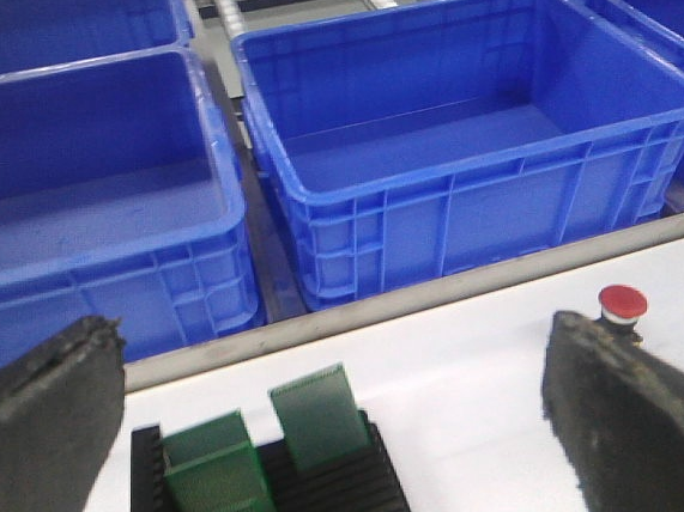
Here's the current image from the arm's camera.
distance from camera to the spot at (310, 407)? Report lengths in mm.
Approx. 449 mm

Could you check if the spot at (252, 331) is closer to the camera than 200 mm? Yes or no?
No

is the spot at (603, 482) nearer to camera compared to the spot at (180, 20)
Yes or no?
Yes

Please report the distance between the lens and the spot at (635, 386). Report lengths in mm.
Approx. 79 mm

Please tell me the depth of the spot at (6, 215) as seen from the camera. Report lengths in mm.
Approx. 713 mm

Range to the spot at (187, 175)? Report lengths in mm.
Approx. 755 mm

